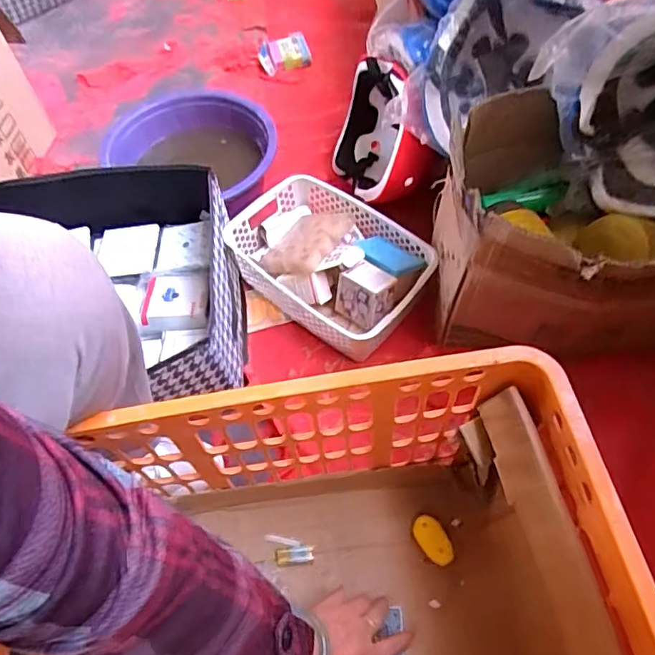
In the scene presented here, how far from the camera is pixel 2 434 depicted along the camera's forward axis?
0.665ft

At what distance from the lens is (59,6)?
1.523 metres

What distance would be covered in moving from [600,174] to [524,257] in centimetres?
17.7

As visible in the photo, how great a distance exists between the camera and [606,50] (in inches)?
21.03

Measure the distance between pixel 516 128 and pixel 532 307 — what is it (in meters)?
0.238

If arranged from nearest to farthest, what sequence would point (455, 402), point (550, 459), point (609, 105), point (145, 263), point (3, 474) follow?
point (3, 474), point (550, 459), point (455, 402), point (609, 105), point (145, 263)

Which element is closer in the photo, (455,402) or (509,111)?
(455,402)

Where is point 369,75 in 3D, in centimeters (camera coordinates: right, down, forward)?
(7.0, -41.2, 89.9)

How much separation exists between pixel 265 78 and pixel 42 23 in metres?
0.762

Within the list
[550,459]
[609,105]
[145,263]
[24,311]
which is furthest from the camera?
[145,263]

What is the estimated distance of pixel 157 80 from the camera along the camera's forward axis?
123.4 centimetres

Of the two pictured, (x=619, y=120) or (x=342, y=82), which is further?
(x=342, y=82)

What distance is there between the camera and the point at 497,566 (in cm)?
57.1

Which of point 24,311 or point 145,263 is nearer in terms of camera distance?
point 24,311

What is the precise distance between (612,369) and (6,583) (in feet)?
2.266

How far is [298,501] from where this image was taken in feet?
2.086

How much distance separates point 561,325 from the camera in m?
0.624

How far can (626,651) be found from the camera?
1.126ft

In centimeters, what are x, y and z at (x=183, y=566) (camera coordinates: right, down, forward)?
(-8.5, 14.2, 29.7)

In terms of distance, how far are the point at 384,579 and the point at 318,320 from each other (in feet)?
1.134

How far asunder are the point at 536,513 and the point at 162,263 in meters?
0.605

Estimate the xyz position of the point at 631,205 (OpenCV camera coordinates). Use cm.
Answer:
(35.2, -13.8, 62.2)

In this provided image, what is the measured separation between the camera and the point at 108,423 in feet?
1.375
